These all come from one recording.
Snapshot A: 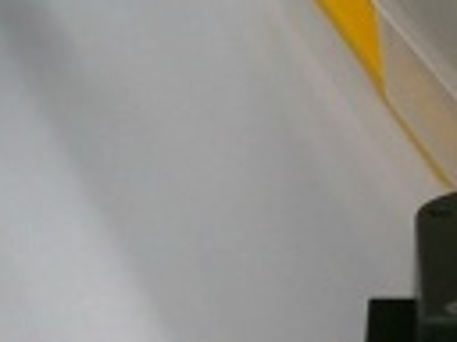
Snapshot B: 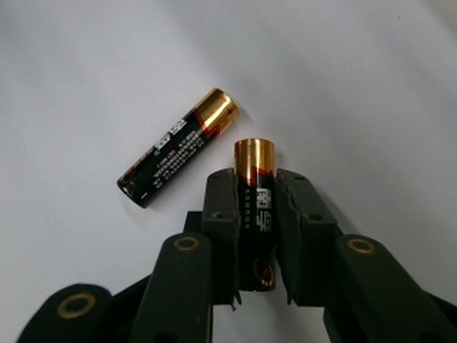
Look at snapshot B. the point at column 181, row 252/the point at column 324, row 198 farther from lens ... point at column 324, row 198
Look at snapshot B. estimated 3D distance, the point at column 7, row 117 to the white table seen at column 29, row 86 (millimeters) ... 16
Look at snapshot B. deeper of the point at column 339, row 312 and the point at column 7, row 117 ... point at column 7, row 117
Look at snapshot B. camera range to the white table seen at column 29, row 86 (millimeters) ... 130
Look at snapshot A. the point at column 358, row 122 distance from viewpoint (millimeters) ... 313
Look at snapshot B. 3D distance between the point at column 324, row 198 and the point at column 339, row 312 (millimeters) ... 54
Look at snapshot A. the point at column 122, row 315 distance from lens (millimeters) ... 303
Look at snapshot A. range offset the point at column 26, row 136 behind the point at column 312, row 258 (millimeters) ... 55
